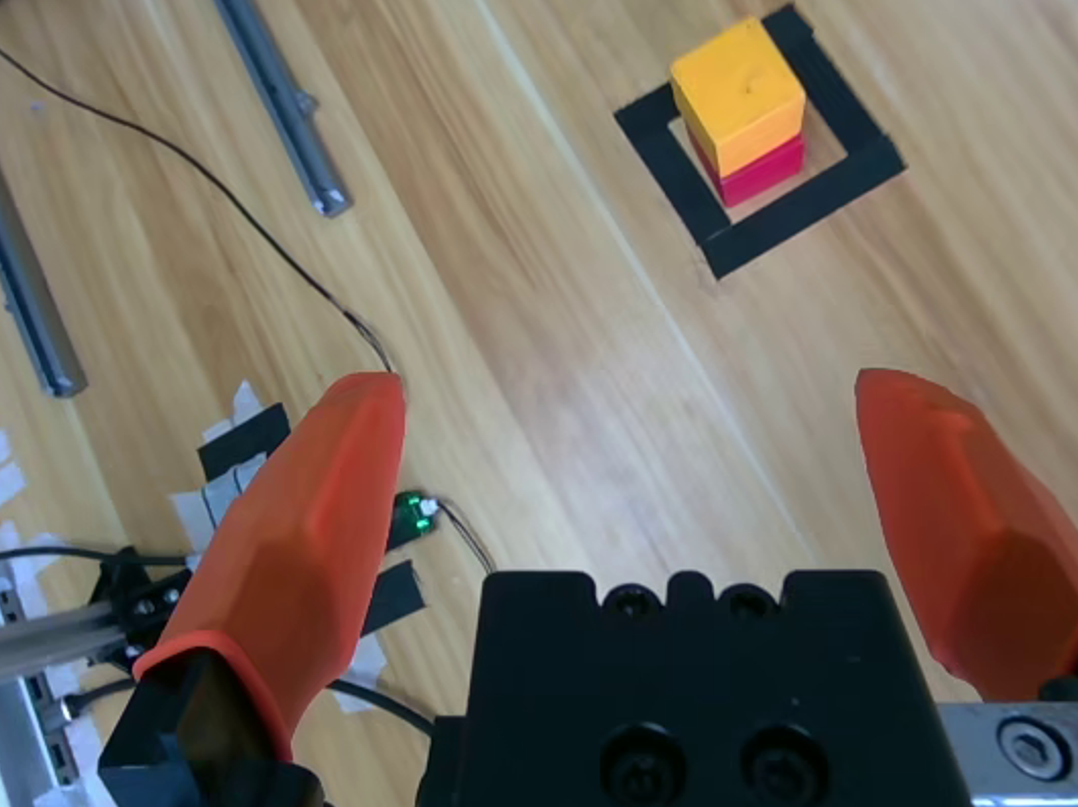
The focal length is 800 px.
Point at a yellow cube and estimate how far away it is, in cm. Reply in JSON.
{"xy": [737, 92], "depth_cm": 31.0}
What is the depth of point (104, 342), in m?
0.45
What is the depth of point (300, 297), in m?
0.43
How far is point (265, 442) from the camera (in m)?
0.42
